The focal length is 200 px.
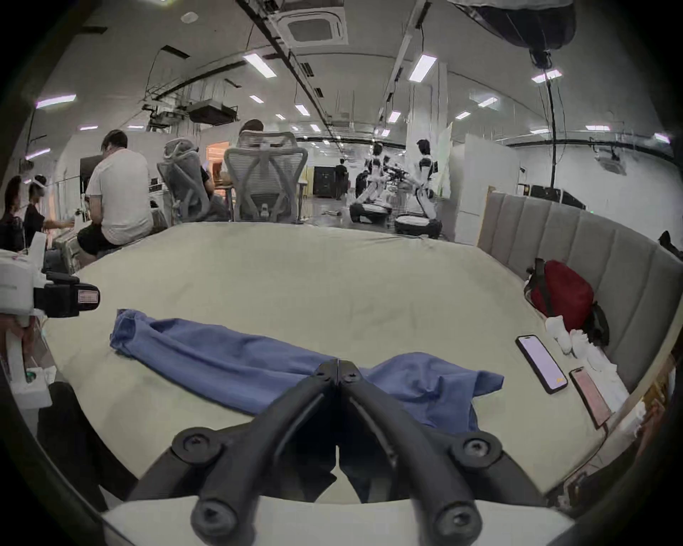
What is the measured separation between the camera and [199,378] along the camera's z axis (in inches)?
7.54

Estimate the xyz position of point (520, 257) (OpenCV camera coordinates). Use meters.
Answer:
(0.765, -0.065, 0.644)

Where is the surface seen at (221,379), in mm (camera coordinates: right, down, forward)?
(-149, 131, 199)

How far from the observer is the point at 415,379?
203 mm

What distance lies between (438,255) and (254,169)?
110.1 cm

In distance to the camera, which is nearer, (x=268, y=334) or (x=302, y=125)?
(x=268, y=334)

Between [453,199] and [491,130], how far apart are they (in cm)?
517.3

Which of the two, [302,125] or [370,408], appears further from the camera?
[302,125]

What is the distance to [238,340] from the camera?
249mm

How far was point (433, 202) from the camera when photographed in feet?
9.188

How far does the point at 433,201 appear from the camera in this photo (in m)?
2.770

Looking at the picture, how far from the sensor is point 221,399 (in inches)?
7.21

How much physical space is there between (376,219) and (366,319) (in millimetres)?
3463

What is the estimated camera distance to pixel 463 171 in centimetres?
238.0

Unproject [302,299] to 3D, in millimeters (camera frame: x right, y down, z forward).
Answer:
(-86, 57, 435)

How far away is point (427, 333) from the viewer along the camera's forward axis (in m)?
0.357

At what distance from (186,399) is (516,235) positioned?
3.735 feet

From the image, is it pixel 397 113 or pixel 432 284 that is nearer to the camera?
pixel 432 284

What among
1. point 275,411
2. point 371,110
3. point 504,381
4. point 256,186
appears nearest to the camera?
point 275,411

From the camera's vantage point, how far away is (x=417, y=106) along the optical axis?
4.151 metres

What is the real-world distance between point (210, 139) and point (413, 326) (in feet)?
26.995

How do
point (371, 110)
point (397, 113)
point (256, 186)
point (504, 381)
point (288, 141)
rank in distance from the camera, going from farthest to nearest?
point (371, 110) > point (397, 113) > point (256, 186) > point (288, 141) > point (504, 381)

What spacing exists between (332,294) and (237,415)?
1.064ft
